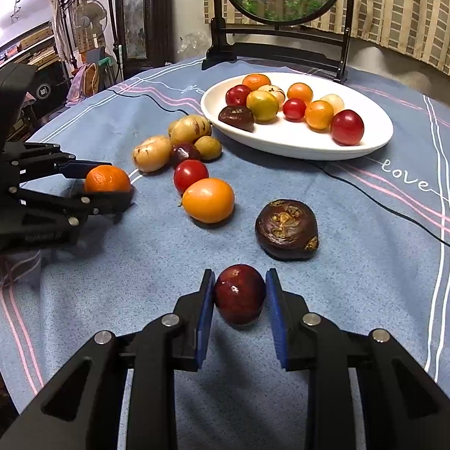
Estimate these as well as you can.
### Counting objects from the left edge of the photo, would the tomato at (190,175) be counted before the wrinkled dark fruit at (286,229)?
Yes

### A scan reads the image's pixels row by row starting from the bottom. Which does it reach first, the dark red plum or the orange fruit at (208,201)?
The dark red plum

### Reading this photo right to left, which comes first, the orange fruit at (208,201) or the wrinkled dark fruit at (286,229)?
The wrinkled dark fruit

